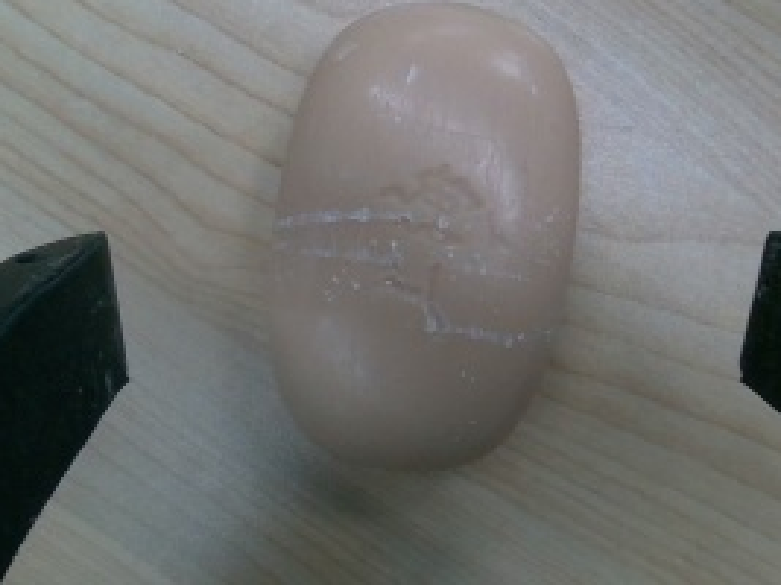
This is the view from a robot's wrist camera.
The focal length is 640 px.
Estimate the distance from the camera to the peach soap bar. -> About 5 inches
How wide is the peach soap bar where the fingers would close on it? -> About 2 inches
How long is the peach soap bar physically? -> About 4 inches
